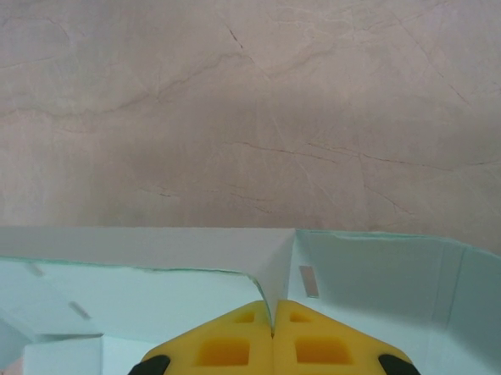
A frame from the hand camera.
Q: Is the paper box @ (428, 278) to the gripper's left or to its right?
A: Right
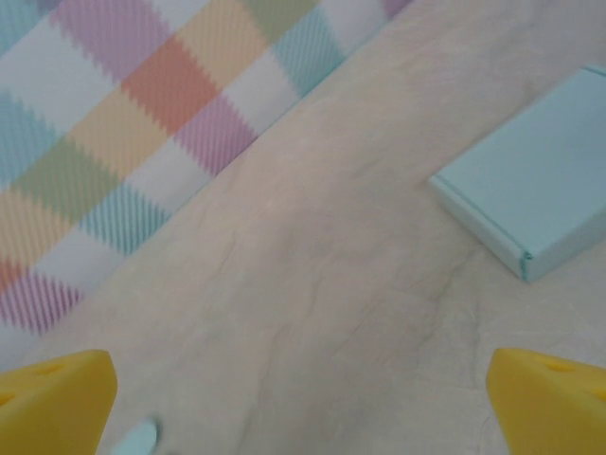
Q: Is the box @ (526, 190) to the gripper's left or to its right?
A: Right
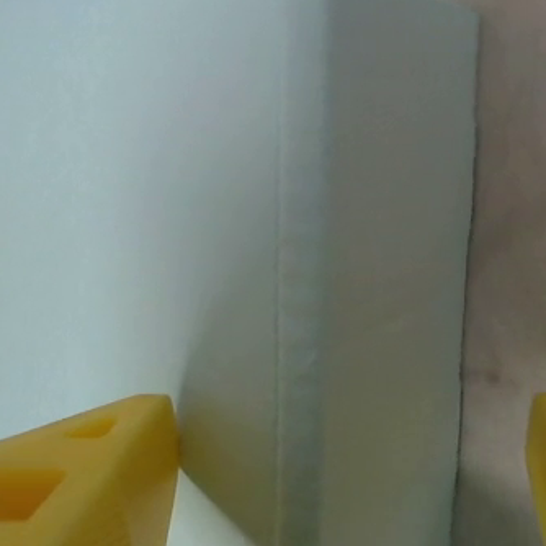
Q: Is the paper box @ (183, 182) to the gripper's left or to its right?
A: Left
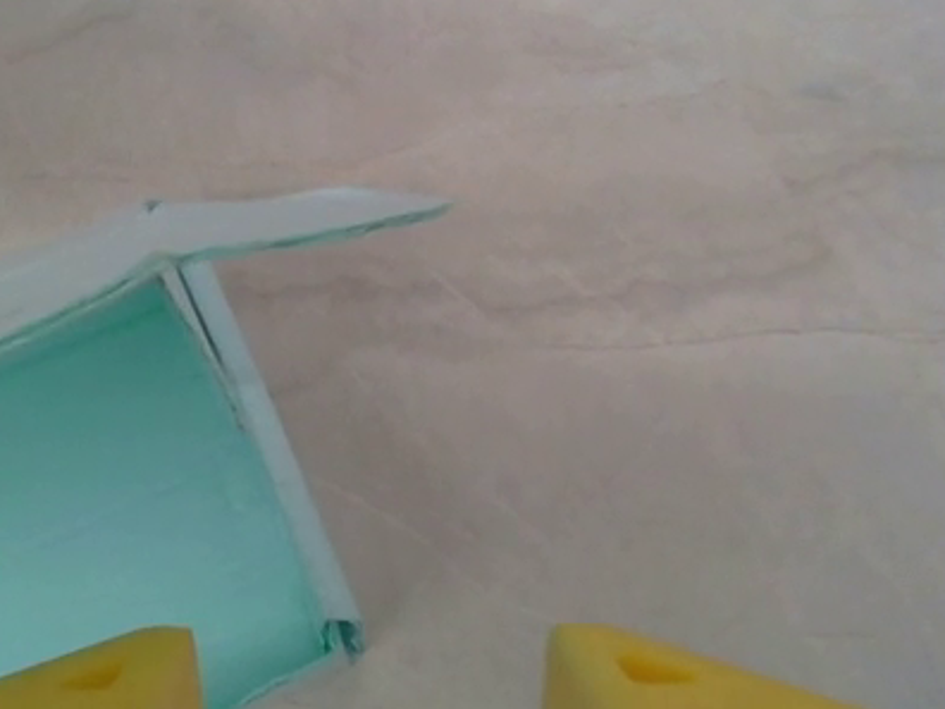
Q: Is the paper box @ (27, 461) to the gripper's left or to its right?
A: Left
